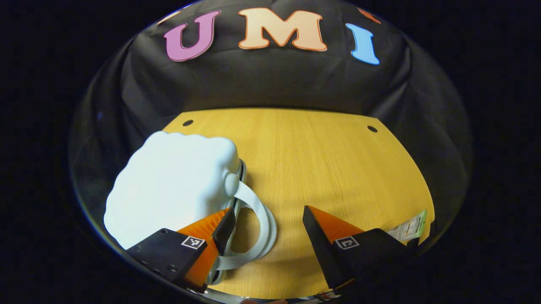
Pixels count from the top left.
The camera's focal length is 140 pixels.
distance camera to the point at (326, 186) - 0.263 m
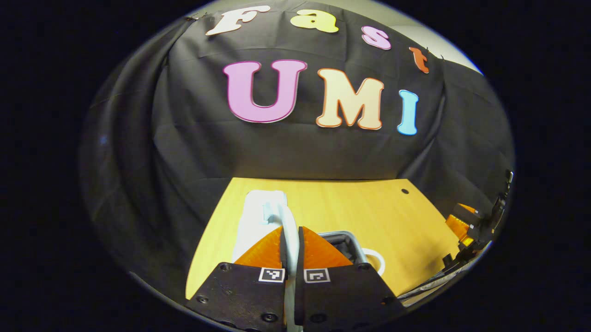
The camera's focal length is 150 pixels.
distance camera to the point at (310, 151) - 0.652 m
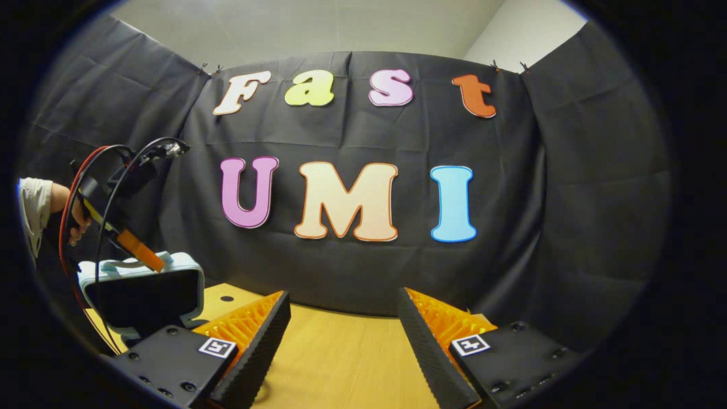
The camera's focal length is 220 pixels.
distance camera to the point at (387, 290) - 0.726 m
